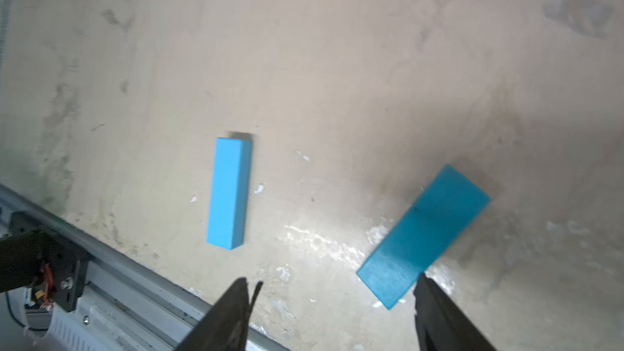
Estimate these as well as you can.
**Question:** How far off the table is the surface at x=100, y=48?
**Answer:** Its height is 0.0 cm.

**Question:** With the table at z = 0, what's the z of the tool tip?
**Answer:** I'd estimate 9.0 cm.

